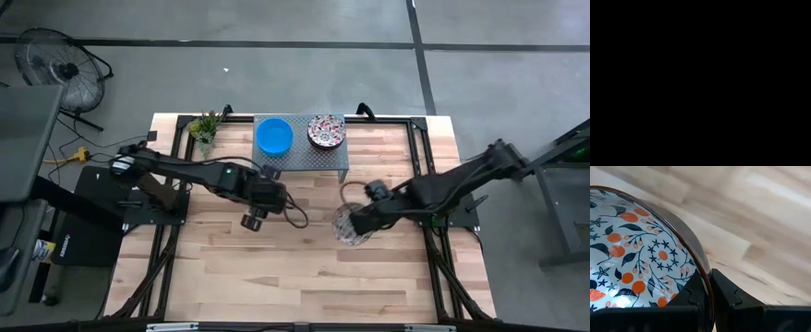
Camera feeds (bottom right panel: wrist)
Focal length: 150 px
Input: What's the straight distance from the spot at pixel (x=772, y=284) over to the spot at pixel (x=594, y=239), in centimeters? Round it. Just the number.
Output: 27
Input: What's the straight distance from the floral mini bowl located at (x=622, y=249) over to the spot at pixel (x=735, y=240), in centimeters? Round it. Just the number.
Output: 19
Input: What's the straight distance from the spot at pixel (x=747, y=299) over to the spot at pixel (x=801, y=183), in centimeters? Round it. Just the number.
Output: 25
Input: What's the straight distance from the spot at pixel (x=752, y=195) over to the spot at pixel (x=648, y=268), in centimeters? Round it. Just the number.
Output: 20
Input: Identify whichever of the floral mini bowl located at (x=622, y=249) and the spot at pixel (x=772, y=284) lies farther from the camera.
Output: spot at pixel (x=772, y=284)
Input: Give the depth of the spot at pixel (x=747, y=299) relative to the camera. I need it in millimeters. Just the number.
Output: 63
